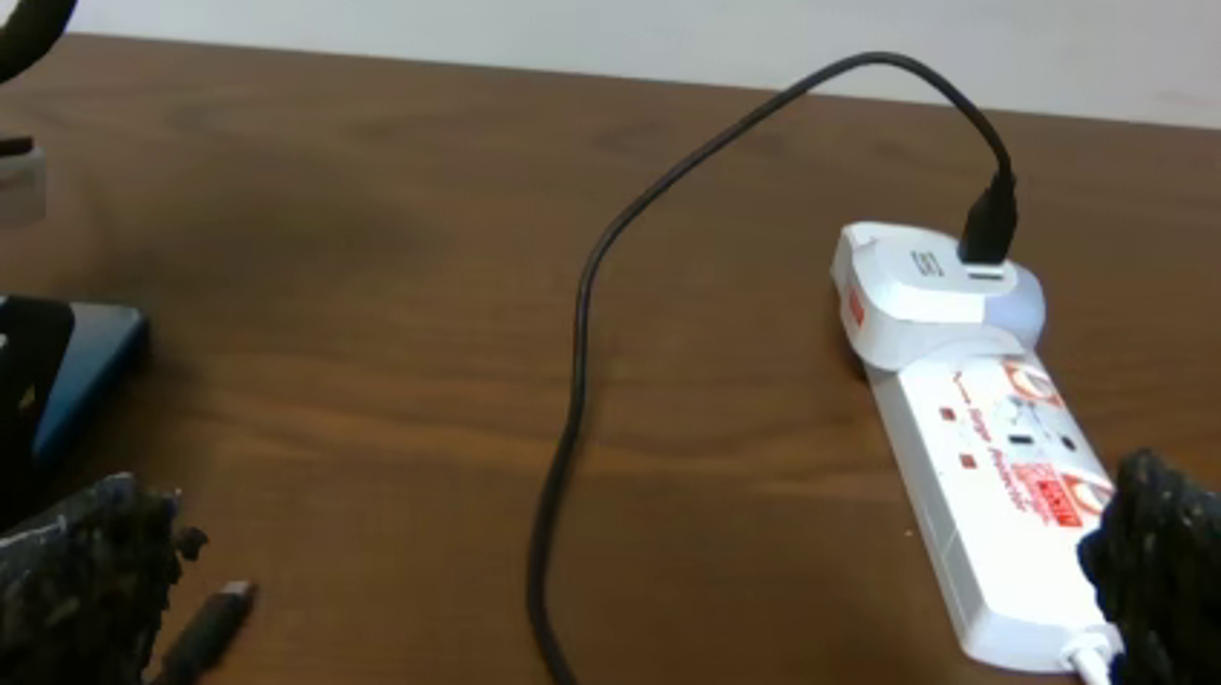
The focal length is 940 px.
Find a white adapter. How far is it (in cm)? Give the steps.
Location: (940, 315)
Endpoints: (902, 470), (1067, 409)
Apparent size = √((1067 − 902)² + (470 − 409)²) = 176 px
Physical size ≈ 6.2 cm
Depth = focal length × physical size / apparent size = 940 × 6.2 / 176 = 33.1 cm
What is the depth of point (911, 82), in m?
0.602
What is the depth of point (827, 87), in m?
0.607
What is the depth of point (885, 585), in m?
0.288
